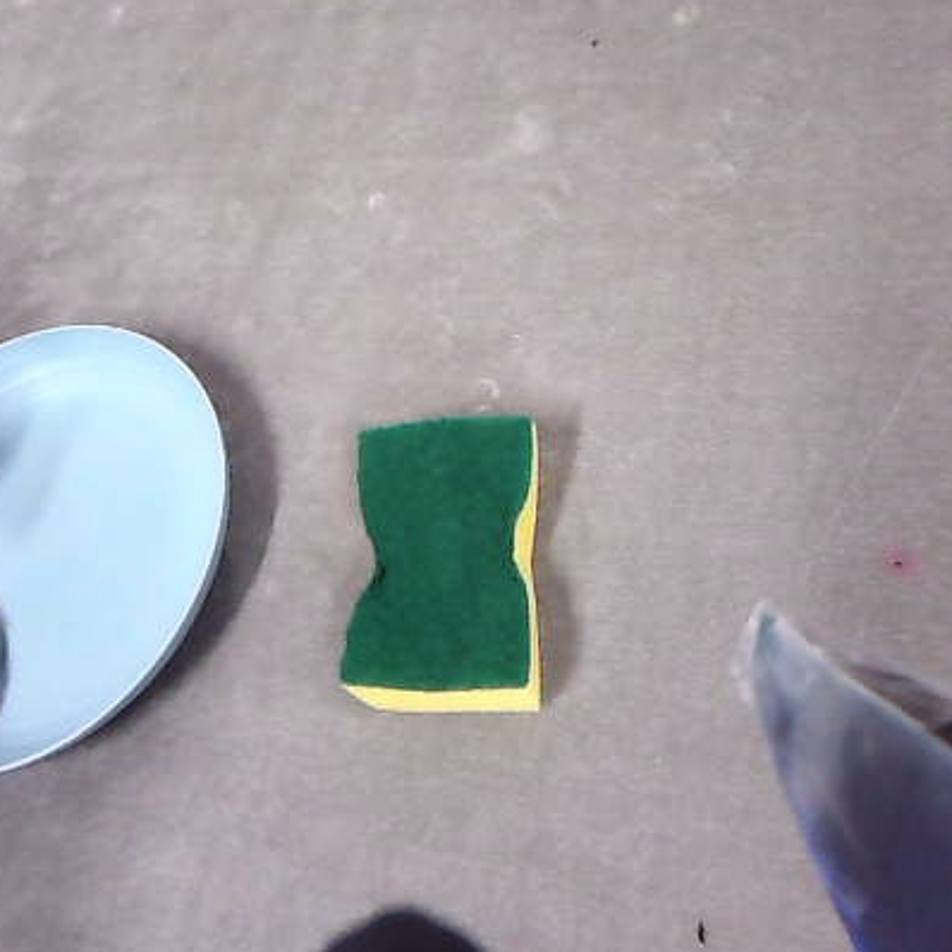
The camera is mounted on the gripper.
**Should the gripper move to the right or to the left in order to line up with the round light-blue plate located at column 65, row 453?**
Left

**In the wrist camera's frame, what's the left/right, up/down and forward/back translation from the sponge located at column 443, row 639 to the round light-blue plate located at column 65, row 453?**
Left 16.3 centimeters; up 5.9 centimeters; forward 12.9 centimeters

